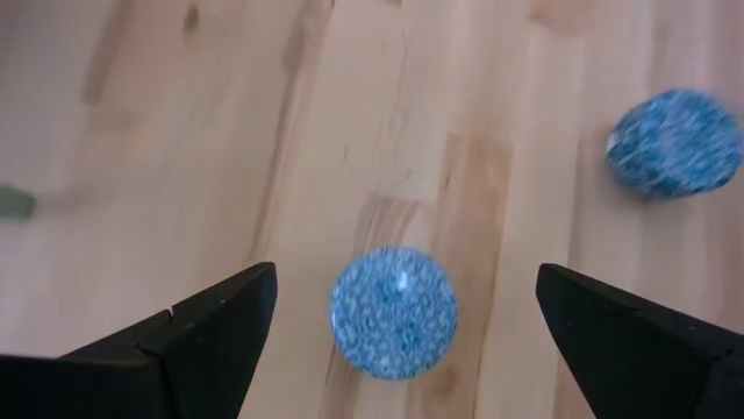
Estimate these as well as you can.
shift to point the fingers at the holder at (394, 313):
Left: 0 centimeters, down: 5 centimeters
the holder at (394, 313) ahead of fingertips along the approach axis:
6 centimeters
